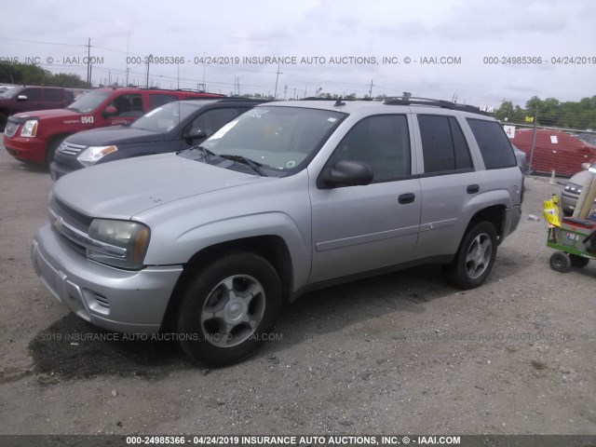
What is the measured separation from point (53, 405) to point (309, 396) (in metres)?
1.48

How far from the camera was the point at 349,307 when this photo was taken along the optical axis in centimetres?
462

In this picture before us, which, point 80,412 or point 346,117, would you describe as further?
point 346,117

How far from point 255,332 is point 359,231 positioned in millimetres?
1113

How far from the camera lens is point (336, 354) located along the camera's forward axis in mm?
3762

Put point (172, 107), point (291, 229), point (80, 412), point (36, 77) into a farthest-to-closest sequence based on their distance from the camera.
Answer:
point (36, 77), point (172, 107), point (291, 229), point (80, 412)

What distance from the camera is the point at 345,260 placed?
4.01 metres

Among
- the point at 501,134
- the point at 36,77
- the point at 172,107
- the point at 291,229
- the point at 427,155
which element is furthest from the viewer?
the point at 36,77

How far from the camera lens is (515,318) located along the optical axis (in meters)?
4.68

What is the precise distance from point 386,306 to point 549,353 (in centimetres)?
136

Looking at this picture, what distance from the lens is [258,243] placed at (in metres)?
3.56

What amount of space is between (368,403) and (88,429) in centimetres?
160

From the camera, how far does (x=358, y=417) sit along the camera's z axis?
9.99 ft

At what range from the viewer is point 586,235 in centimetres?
595

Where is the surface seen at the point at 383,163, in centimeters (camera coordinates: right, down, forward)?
(70, -49, 427)

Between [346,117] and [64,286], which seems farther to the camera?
[346,117]

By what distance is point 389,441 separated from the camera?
2865 millimetres

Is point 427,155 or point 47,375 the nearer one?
point 47,375

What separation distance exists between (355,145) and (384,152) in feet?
1.17

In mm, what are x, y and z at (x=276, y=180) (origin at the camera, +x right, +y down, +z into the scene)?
(-152, -300, 3609)

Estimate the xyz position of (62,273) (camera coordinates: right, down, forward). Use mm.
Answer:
(-1463, 310, 3242)

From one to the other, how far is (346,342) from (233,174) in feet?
5.00

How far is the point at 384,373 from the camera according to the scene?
3.55m
